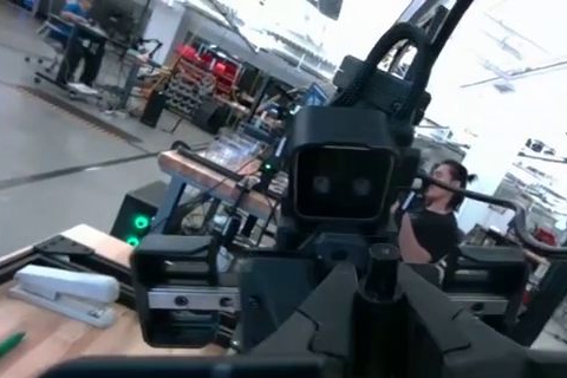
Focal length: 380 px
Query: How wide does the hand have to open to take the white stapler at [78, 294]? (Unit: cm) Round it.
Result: 5 centimeters
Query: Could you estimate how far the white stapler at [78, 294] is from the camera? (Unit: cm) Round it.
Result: 50 centimeters
